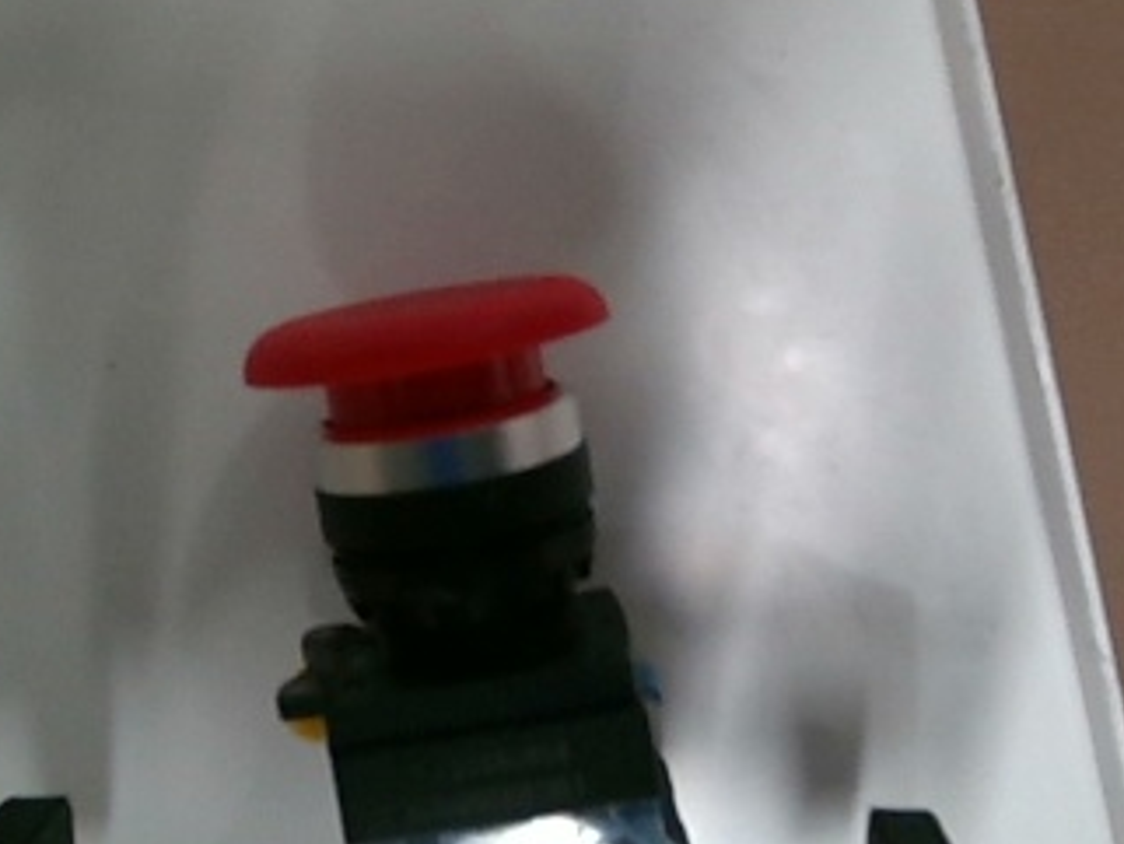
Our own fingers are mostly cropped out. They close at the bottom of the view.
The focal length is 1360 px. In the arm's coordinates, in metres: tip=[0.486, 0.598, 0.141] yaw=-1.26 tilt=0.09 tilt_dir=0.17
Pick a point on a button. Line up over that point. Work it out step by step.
Button: pixel (460, 660)
Going straight down, the gripper lands at: (483, 841)
Error right in the picture ≈ -0.001 m
Error up in the picture ≈ 0.029 m
Picture right, in the arm's axes = (cos(yaw), sin(yaw)) = (cos(-1.26), sin(-1.26)) = (0.306, -0.952)
Picture up, in the arm's axes = (-sin(yaw), cos(yaw)) = (0.952, 0.306)
Move = error right · picture right + error up · picture up = -0.001 · (0.306, -0.952) + 0.029 · (0.952, 0.306) = (0.027, 0.010) m
Goal = tip + move = (0.486, 0.598) + (0.027, 0.010) = (0.513, 0.608) m
Distance to move = √(0.027² + 0.010²) = 0.029 m
Lined up to begin with (within 0.02 m)? 0.029 ≥ 0.02, so no
